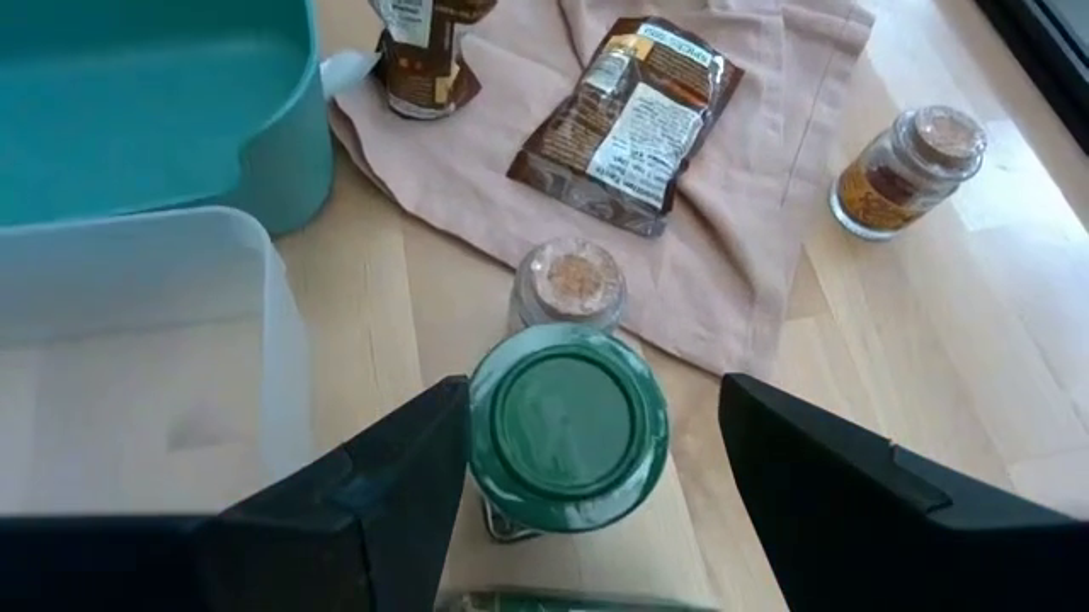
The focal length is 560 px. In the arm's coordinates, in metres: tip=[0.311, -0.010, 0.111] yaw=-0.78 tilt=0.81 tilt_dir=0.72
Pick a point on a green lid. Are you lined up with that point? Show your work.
Green lid: at (569, 402)
Spot straight below the gripper: (591, 410)
Gap right in the image: about -0.006 m
Gap up in the image: about 0.001 m
Image right, in the arm's axes = (cos(yaw), sin(yaw)) = (cos(-0.78), sin(-0.78)) = (0.711, -0.703)
Image up, in the arm's axes = (-sin(yaw), cos(yaw)) = (0.703, 0.711)
Move = gap right * image right + gap up * image up = -0.006 * (0.711, -0.703) + 0.001 * (0.703, 0.711) = (-0.004, 0.005) m
Target = tip + move = (0.311, -0.010) + (-0.004, 0.005) = (0.307, -0.005) m
Distance to move = sqrt((-0.004)^2 + 0.005^2) = 0.006 m
Lined up (within 0.02 m)? 0.006 < 0.02, so yes
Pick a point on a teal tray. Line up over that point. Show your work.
Teal tray: at (164, 102)
Spot straight below the gripper: (591, 410)
Gap right in the image: about -0.185 m
Gap up in the image: about 0.169 m
Image right, in the arm's axes = (cos(yaw), sin(yaw)) = (cos(-0.78), sin(-0.78)) = (0.711, -0.703)
Image up, in the arm's axes = (-sin(yaw), cos(yaw)) = (0.703, 0.711)
Move = gap right * image right + gap up * image up = -0.185 * (0.711, -0.703) + 0.169 * (0.703, 0.711) = (-0.013, 0.250) m
Target = tip + move = (0.311, -0.010) + (-0.013, 0.250) = (0.298, 0.240) m
Distance to move = sqrt((-0.013)^2 + 0.250^2) = 0.250 m
Lined up to begin with (within 0.02 m)? 0.250 >= 0.02, so no
